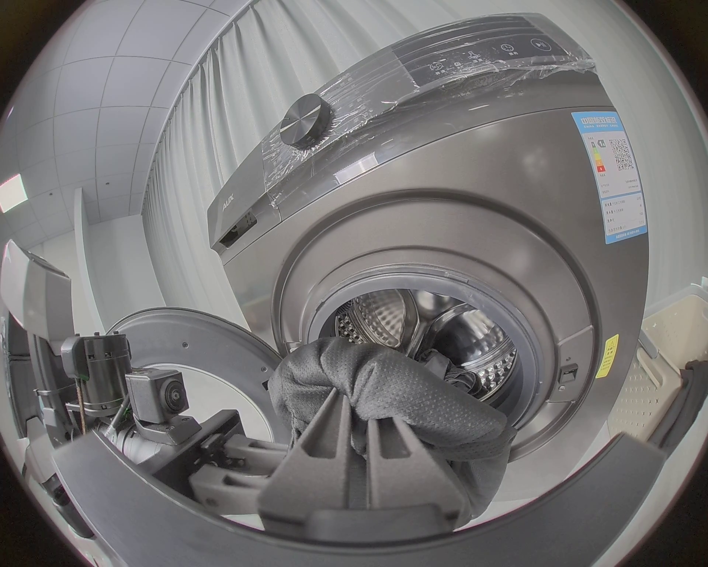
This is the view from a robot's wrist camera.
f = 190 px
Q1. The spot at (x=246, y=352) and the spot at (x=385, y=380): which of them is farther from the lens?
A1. spot at (x=246, y=352)

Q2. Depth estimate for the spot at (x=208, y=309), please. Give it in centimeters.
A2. 152.1

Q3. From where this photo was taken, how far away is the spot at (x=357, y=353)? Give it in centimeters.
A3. 7.9

